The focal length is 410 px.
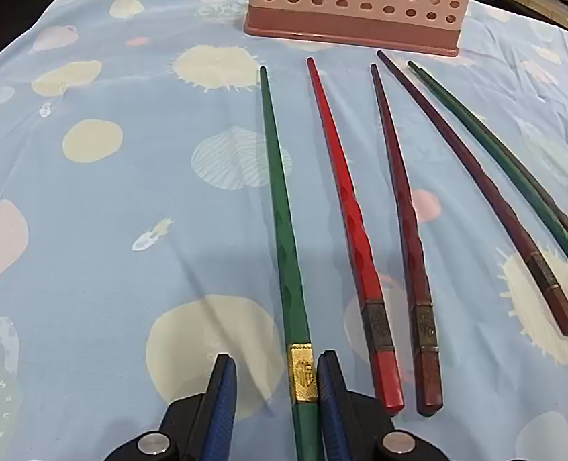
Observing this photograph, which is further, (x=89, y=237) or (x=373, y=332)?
(x=89, y=237)

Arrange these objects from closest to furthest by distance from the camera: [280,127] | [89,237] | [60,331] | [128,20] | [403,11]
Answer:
[60,331] → [89,237] → [280,127] → [403,11] → [128,20]

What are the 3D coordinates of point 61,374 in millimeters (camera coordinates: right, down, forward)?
(-73, 46, 116)

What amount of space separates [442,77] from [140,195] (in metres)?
0.23

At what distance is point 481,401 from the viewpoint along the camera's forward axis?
0.12 m

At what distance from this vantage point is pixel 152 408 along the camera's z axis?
11.2 cm

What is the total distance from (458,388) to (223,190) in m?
0.13

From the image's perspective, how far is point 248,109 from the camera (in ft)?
0.74

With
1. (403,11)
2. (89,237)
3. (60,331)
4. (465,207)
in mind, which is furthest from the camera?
(403,11)

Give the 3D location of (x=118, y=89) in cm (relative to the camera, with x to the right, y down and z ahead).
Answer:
(-10.3, -9.0, 23.6)

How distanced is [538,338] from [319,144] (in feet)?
0.46

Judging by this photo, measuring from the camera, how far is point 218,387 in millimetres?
97

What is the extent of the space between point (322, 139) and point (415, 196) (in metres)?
0.06

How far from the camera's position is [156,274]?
149mm

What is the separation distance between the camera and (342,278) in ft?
0.50

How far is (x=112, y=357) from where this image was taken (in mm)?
123

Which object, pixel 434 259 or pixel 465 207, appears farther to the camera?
pixel 465 207

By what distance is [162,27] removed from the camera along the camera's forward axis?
31.2cm

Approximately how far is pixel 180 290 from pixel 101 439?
0.198 feet

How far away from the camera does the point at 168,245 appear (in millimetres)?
158

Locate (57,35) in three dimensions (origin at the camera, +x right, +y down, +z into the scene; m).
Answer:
(-0.201, -0.180, 0.303)

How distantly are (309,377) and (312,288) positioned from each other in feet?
0.12
